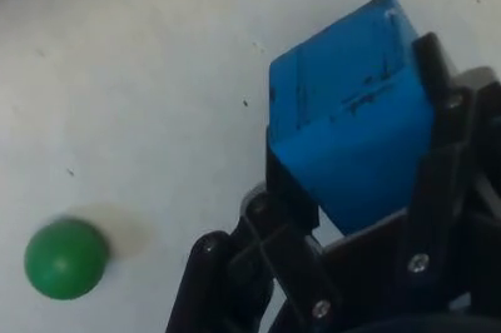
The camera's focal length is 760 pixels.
Query: Which way should the green ball slide to get closer to the centre of the photo, left or right?
Result: Right
Query: If you push the green ball toward the centre of the photo, on which side of it are you, left or right?
Result: Left
